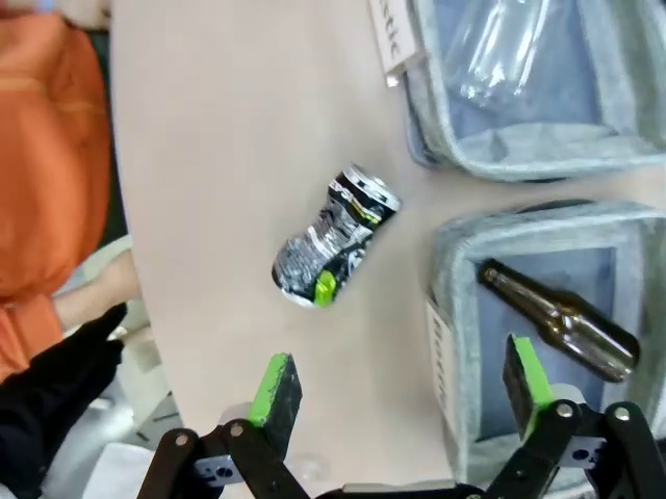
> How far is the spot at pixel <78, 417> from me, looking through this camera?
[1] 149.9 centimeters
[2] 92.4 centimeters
2
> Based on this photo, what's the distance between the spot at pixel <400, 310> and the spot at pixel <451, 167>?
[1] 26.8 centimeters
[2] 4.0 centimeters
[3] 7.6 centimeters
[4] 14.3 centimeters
4
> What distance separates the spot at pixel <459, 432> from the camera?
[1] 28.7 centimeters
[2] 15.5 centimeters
1
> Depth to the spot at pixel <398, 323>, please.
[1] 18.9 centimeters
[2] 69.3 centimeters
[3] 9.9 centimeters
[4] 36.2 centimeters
4
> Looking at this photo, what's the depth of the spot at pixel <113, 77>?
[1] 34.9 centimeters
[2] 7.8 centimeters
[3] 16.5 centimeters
1
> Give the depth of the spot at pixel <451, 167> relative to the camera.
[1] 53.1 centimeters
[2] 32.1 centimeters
2
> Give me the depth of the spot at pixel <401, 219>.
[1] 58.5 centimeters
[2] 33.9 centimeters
2
